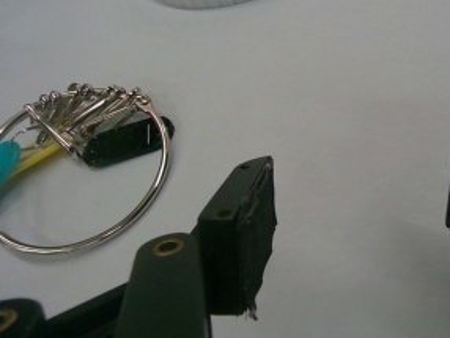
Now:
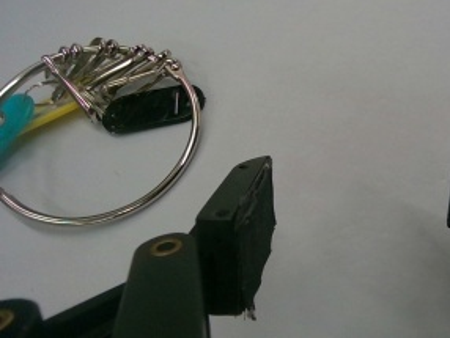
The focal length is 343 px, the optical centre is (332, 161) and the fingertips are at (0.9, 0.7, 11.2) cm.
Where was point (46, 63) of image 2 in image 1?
[28, 111]
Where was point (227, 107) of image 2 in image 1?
[194, 133]
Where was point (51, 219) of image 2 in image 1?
[41, 250]
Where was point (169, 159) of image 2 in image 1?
[143, 185]
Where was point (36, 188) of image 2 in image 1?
[27, 224]
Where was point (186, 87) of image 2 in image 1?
[155, 119]
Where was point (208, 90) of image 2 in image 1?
[176, 119]
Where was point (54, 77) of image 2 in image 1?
[37, 123]
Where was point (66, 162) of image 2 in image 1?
[53, 198]
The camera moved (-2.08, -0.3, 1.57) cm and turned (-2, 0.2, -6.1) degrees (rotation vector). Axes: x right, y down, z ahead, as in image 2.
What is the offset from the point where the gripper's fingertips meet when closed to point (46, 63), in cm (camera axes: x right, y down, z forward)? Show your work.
Match in image 1: (28, 111)
Lens distortion: small
Corrected for the turn = (28, 111) rotated by (2, -0.2, 6.1) degrees = (31, 66)
Shift in x = 31 - 46 = -15 px
Pixels from centre = 31 - 332 = -301 px
Depth = (focal length * move right - pixels from centre * move ahead) / shift = (343 * (-2.08) - (-301) * 1.57) / (-15) = (-713.44 - (-472.57)) / (-15) = -240.87 / (-15) = 16.1 cm
Right of the camera ~ -13.6 cm
Down from the camera ~ -4.6 cm
Offset = (right, down, depth) - fingertips = (-13.6, -4.6, 16.1) - (0.9, 0.7, 11.2) = (-14.5, -5.3, 4.9) cm
Would closing now pinch that exact spot? no
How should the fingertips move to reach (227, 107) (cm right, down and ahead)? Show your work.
Match in image 1: (194, 133)
Lens distortion: small
Corrected for the turn = (194, 133) rotated by (2, -0.2, 6.1) degrees = (196, 106)
Shift in x = 196 - 227 = -31 px
Pixels from centre = 196 - 332 = -136 px
Depth = (focal length * move right - pixels from centre * move ahead) / shift = (343 * (-2.08) - (-136) * 1.57) / (-31) = (-713.44 - (-213.52)) / (-31) = -499.92 / (-31) = 16.1 cm
Right of the camera = (x - centre x) * depth / focal length = (227 - 332) * 16.1 / 343 = -4.9 cm
Down from the camera = (y - centre y) * depth / focal length = (107 - 161) * 16.1 / 343 = -2.5 cm
Offset = (right, down, depth) - fingertips = (-4.9, -2.5, 16.1) - (0.9, 0.7, 11.2) = (-5.8, -3.2, 4.9) cm
Would closing now pinch that exact spot? no
